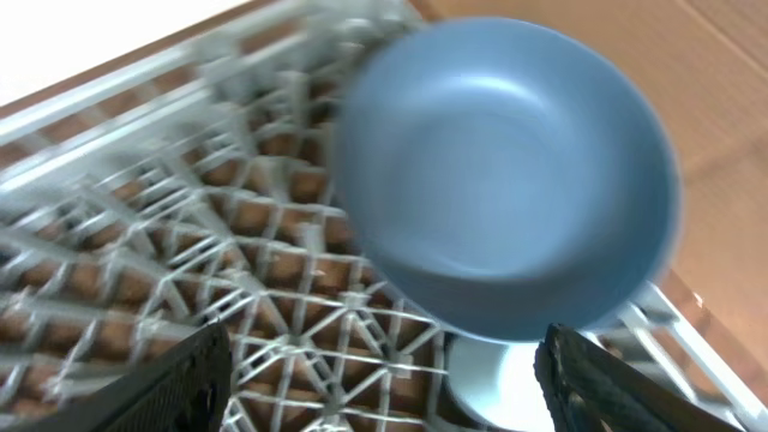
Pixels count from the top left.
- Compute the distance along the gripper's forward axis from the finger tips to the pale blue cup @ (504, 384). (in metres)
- approx. 0.124 m
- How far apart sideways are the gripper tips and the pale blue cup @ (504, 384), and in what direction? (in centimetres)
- 8.5 cm to the right
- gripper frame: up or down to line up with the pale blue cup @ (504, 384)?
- down
